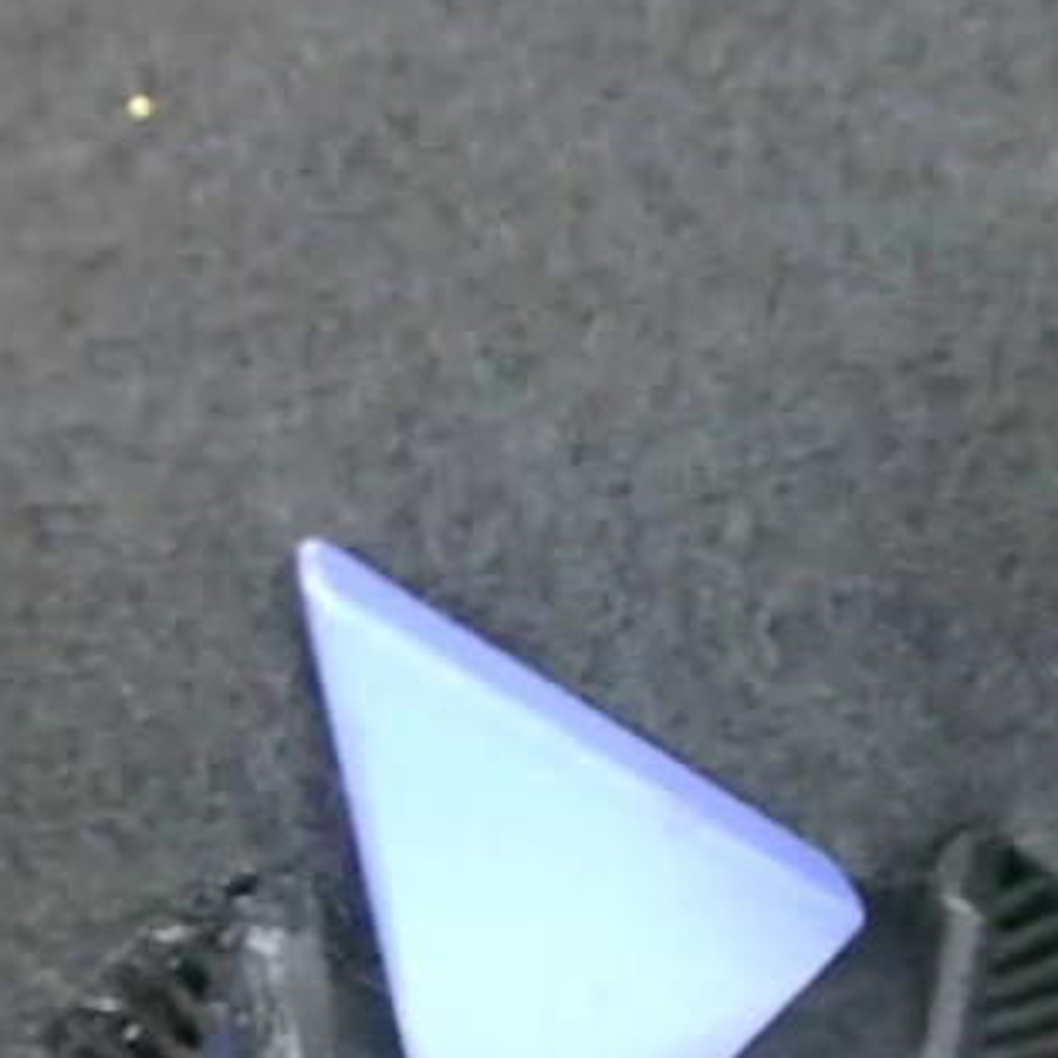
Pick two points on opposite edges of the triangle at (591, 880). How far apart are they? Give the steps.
Physical size ≈ 3.5 cm
Endpoints: (376, 931), (791, 833)
Apparent size = √((791 − 376)² + (931 − 833)²) = 426 px
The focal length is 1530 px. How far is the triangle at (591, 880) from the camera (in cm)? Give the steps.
Depth = focal length × physical size / apparent size = 1530 × 3.5 / 426 = 12.6 cm
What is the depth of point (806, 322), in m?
0.109
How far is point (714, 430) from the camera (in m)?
0.112
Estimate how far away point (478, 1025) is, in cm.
12.7
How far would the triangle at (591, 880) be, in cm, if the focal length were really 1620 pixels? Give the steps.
Depth = focal length × physical size / apparent size = 1620 × 3.5 / 426 = 13.3 cm
